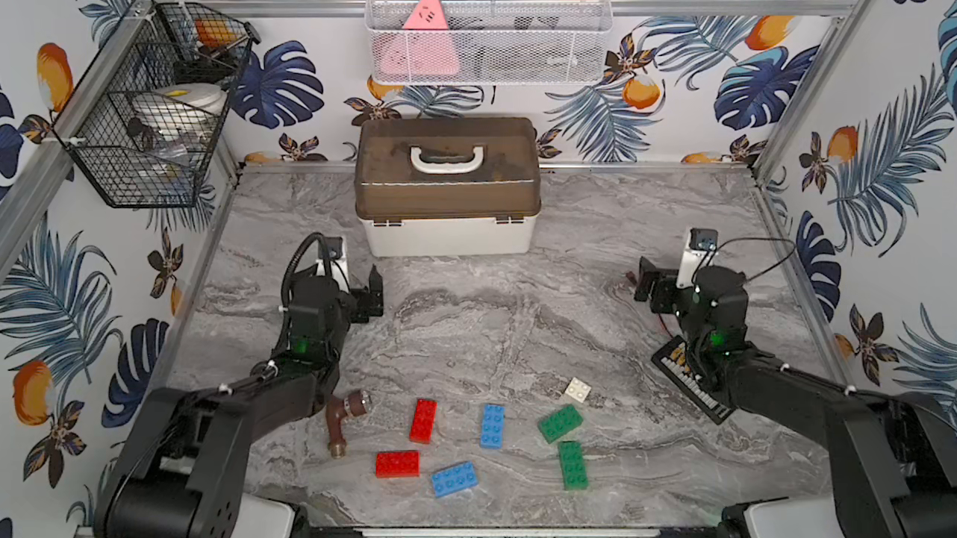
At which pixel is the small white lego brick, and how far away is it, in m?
(577, 389), 0.903 m
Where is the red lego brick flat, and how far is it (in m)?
(387, 462), 0.832 m
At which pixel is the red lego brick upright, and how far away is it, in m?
(425, 410), 0.881 m
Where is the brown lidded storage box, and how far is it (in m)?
(448, 192), 0.955 m
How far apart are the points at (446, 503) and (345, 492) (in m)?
0.149
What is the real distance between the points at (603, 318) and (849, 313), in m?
0.435
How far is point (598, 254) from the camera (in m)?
1.095
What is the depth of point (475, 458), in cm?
85.3
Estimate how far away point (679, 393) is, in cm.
91.4
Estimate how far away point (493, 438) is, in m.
0.854
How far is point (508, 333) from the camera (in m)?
0.989
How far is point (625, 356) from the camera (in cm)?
95.9
